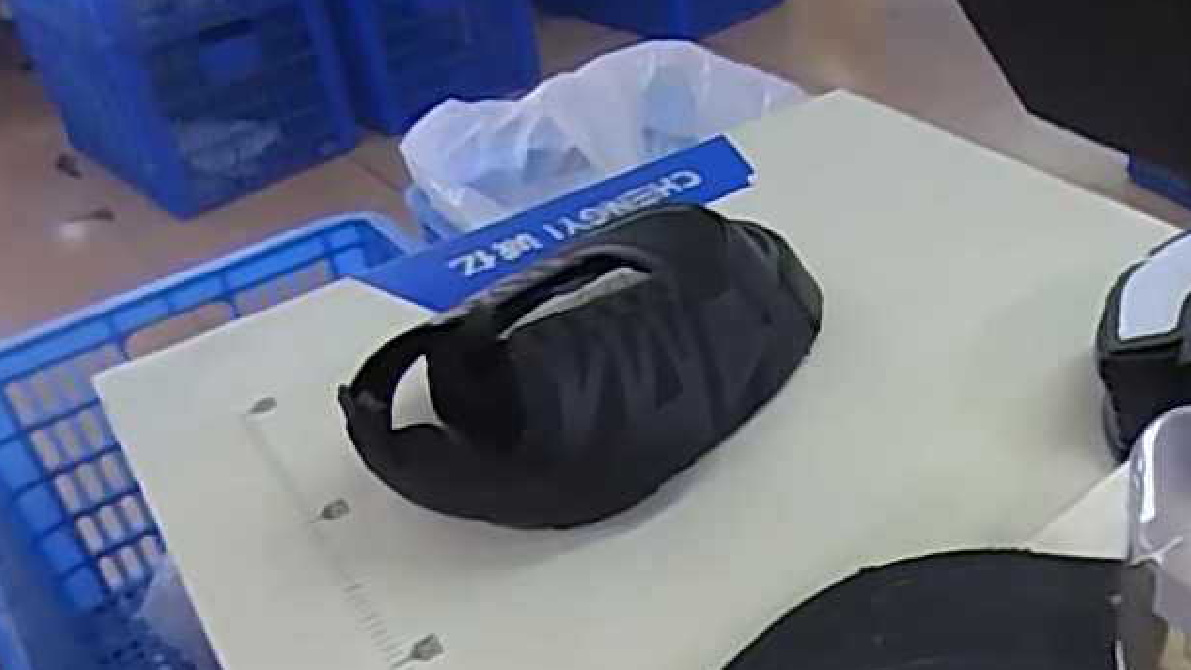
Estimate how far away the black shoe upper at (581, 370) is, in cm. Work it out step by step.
Edge pixels: (387, 488), (800, 259)
Real size ≈ 21.9 cm
Size in the image = √((800 - 387)² + (488 - 259)²) = 472 px
Focal length ≈ 1130 px
Distance from the camera = focal length · real size / size in the image = 1130 · 21.9 / 472 = 52.4 cm
